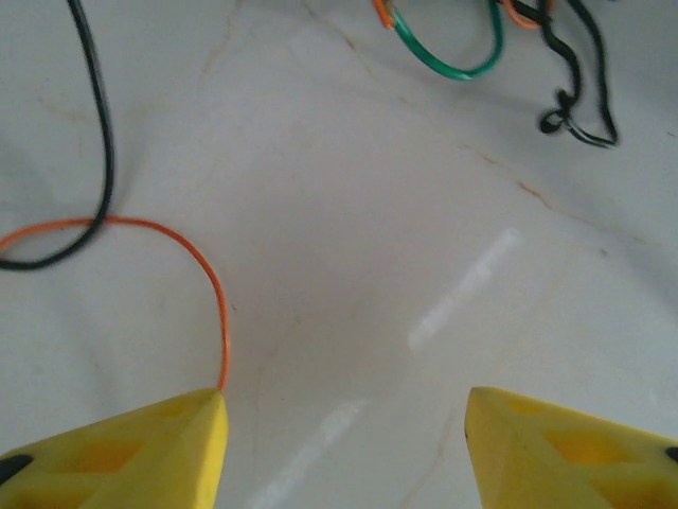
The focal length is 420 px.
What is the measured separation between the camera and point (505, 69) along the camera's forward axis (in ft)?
0.441

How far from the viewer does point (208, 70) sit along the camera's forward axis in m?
0.121

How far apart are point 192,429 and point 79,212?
0.254 feet

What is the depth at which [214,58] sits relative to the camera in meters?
0.121

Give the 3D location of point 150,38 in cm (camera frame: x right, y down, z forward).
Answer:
(-5.4, -6.1, 11.8)

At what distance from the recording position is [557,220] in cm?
14.1

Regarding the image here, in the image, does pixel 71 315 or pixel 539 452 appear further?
pixel 71 315

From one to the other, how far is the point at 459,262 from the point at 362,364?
0.046 meters

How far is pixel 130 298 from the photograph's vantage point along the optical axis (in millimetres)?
122

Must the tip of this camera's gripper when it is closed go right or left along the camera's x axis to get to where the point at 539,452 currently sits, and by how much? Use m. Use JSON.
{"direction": "right", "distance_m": 0.029}

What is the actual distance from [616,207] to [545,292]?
0.129 ft

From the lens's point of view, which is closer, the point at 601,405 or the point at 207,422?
the point at 207,422

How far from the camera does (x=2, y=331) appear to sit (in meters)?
0.117

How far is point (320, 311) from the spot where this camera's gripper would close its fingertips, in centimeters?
4.1

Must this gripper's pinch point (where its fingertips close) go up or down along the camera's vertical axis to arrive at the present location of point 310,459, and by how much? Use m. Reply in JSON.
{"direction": "down", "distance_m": 0.031}

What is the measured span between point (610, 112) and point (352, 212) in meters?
0.095

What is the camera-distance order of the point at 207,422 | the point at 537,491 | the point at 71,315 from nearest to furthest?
the point at 537,491
the point at 207,422
the point at 71,315

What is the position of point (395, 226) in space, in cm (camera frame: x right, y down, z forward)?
(1.8, -0.9, 13.2)

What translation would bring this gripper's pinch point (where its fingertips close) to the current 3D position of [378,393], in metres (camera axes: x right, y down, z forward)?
(0.011, 0.011, 0.042)

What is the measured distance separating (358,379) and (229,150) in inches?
3.21

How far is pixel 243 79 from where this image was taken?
4.82 inches

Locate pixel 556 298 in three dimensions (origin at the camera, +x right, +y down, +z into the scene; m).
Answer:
(0.075, 0.015, 0.143)

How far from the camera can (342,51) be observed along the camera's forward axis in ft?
0.415

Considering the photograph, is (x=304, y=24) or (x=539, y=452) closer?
(x=539, y=452)

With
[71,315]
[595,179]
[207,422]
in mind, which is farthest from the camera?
[595,179]

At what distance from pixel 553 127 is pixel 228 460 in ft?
0.495

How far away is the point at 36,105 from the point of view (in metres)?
0.115
